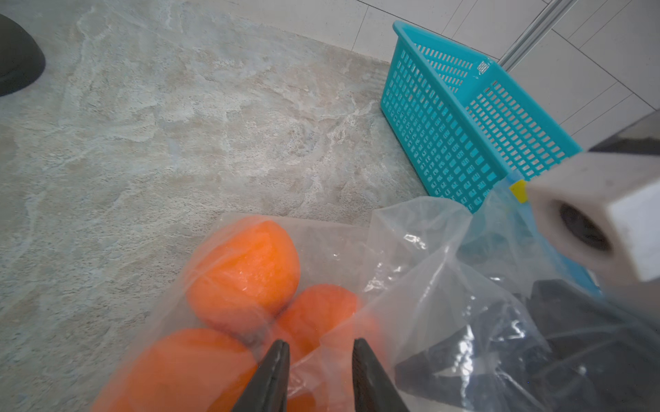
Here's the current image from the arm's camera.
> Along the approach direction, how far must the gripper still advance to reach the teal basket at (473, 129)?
7 inches
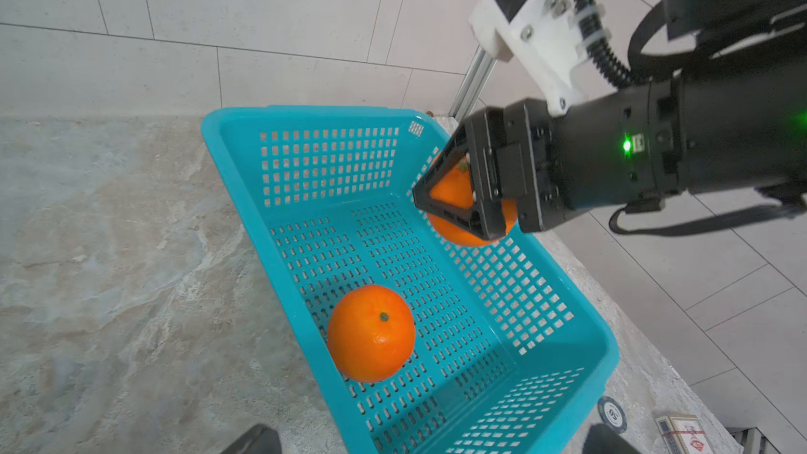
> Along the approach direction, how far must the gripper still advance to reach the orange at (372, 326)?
6 inches
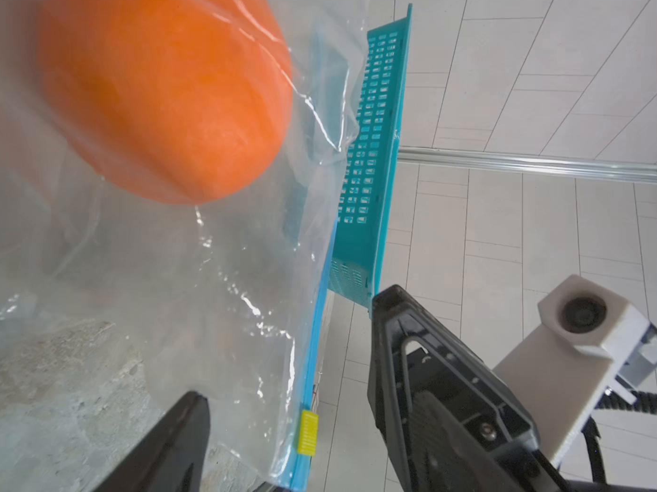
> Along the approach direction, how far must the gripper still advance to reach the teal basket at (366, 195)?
9 inches
